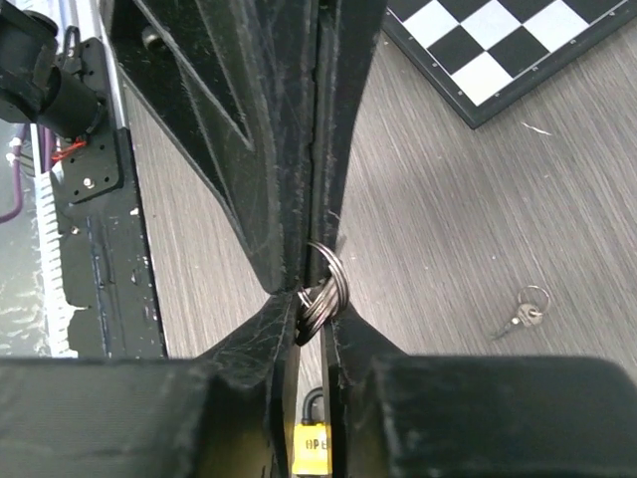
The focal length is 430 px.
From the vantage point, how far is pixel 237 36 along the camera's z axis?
8.1 cm

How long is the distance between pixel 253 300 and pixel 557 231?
0.26 m

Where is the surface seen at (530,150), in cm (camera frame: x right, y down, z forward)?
(17.5, -7.3, 35.4)

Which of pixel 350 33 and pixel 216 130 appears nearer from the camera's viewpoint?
pixel 350 33

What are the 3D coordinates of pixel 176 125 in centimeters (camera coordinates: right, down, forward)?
(-3.7, -3.0, 11.3)

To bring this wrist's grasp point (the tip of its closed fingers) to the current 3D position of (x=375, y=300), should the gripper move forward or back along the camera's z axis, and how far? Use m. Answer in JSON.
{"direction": "forward", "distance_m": 0.213}

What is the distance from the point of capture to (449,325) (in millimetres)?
343

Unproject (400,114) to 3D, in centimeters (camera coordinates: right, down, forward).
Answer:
(7.5, -11.4, 39.2)

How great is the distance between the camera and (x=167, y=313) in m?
0.41

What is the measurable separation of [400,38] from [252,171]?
341mm

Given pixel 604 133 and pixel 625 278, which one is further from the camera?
pixel 604 133

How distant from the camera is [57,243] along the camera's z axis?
0.47 meters

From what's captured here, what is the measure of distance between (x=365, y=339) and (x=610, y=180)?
0.33 m

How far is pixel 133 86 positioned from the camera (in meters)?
0.11

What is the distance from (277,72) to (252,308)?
1.076 ft

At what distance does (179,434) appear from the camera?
31 millimetres

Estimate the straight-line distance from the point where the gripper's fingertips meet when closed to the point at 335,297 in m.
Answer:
0.03

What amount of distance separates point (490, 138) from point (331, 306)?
0.31 meters

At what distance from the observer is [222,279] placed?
406 mm

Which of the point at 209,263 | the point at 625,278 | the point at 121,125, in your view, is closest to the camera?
the point at 625,278

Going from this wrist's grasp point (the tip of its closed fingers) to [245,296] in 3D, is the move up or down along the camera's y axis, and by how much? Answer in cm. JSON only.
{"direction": "down", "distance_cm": 3.5}

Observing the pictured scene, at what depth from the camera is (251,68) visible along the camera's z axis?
82 mm

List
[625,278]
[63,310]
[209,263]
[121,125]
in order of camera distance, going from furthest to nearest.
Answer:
1. [121,125]
2. [63,310]
3. [209,263]
4. [625,278]

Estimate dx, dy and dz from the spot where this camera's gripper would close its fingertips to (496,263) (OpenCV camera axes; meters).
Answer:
(0.145, 0.002, 0.193)

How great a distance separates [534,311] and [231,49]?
0.32m

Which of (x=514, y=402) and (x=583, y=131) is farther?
(x=583, y=131)

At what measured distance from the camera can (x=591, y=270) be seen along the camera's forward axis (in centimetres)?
32.3
